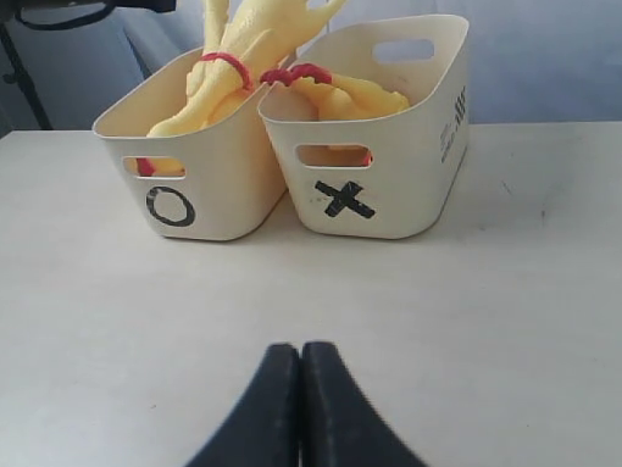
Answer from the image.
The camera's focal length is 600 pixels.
**Does the spot at (581, 437) or the spot at (162, 385) sit farther from the camera? Use a full sentence.**
Measured from the camera, the farther of the spot at (581, 437) and the spot at (162, 385) is the spot at (162, 385).

**From the camera, how far is the spot at (344, 71)? Use a full sentence.**
From where the picture was taken, the spot at (344, 71) is about 729mm away.

**Need depth of the spot at (55, 171) from the camera. Use a full sentence.**
From the viewpoint of this photo, the spot at (55, 171) is 949mm away.

**Judge whether the spot at (459, 217) lies more than 300mm away from the camera. (Y/N)**
Y

**Depth estimate for the spot at (568, 185), please. Tell me briefly.**
The spot at (568, 185) lies at roughly 615mm from the camera.

